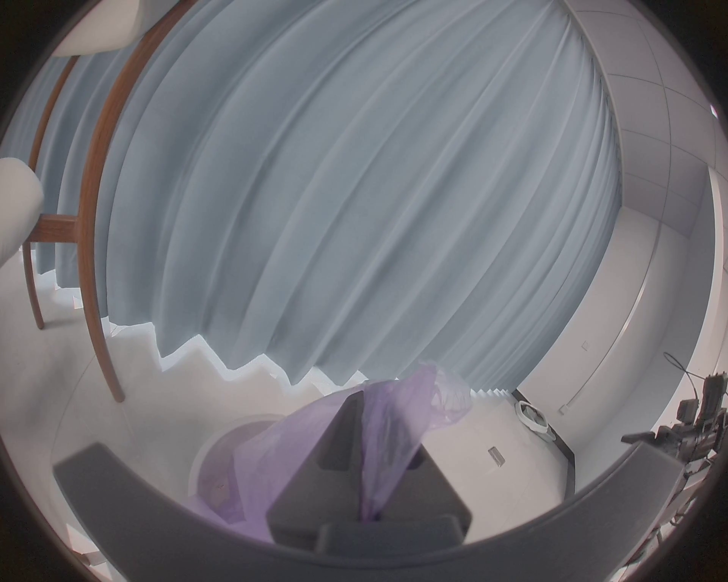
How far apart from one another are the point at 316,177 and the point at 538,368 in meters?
2.44

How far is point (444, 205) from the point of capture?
0.49 meters

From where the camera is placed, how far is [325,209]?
0.41 m

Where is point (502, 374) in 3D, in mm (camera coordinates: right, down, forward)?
(1032, 616, 1199)

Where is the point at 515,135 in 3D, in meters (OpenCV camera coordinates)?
(0.461, -0.471, 0.397)

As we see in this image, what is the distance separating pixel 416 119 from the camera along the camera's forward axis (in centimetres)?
37.2

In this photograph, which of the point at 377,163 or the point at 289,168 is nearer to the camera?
the point at 289,168

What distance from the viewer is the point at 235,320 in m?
0.42

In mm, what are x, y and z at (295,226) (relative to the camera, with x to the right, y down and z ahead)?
(-133, -127, 366)

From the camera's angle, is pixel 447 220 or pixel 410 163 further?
pixel 447 220

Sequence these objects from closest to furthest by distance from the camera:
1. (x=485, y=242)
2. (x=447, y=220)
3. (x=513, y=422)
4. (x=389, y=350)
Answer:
(x=447, y=220) → (x=485, y=242) → (x=389, y=350) → (x=513, y=422)

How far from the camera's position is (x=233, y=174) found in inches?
11.68

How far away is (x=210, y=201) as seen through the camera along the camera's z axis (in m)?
0.28

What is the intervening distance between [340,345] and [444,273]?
0.41m

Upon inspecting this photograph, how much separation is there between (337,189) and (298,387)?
589 mm

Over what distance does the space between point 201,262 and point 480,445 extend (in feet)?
4.37

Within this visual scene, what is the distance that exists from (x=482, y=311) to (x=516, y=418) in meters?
1.32

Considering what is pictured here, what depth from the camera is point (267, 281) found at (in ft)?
1.28

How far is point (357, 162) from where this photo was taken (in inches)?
15.32

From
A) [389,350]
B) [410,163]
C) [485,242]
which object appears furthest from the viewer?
[389,350]

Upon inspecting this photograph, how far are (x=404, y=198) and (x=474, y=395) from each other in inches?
55.20

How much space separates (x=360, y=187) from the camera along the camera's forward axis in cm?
43.2
